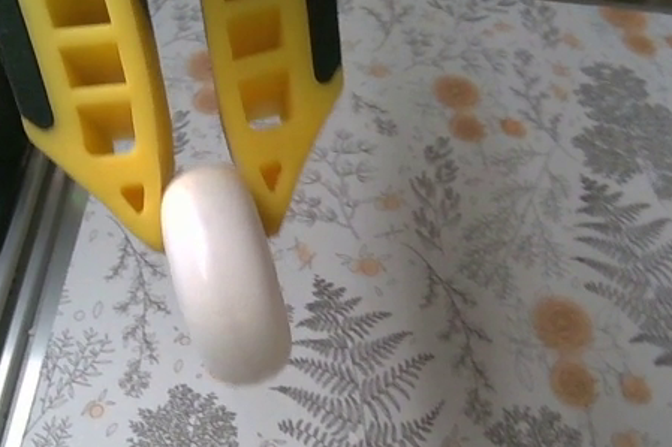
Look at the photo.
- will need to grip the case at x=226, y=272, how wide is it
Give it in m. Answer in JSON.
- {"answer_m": 0.020}
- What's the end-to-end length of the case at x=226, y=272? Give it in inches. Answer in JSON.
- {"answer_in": 1.8}
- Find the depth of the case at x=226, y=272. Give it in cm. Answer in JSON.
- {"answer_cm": 10.9}
